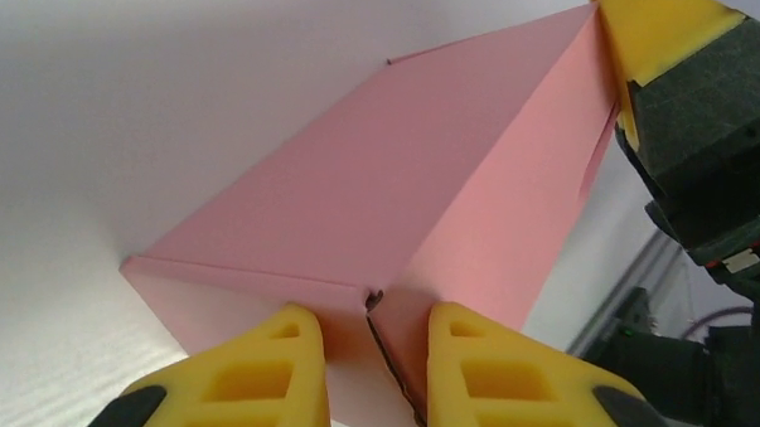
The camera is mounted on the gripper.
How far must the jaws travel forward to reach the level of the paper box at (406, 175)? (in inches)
around 1.2 inches
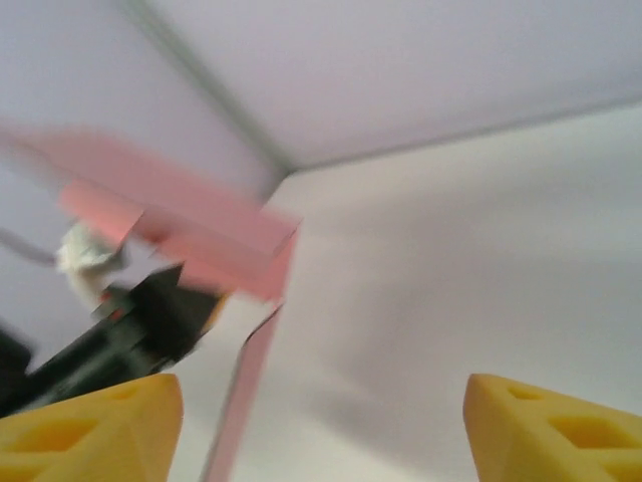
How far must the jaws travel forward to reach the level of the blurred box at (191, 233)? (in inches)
around 4.2 inches
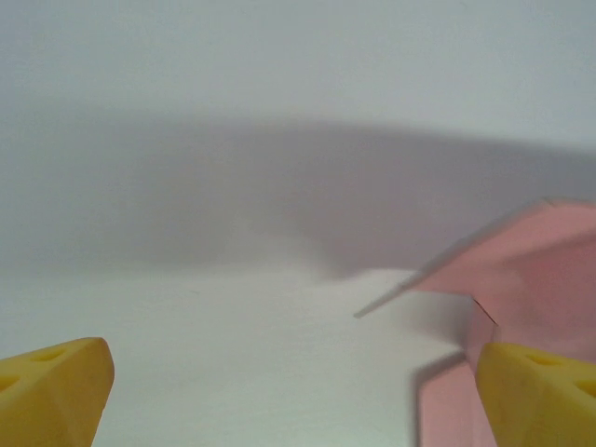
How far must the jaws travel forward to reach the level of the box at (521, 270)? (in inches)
around 6.0 inches
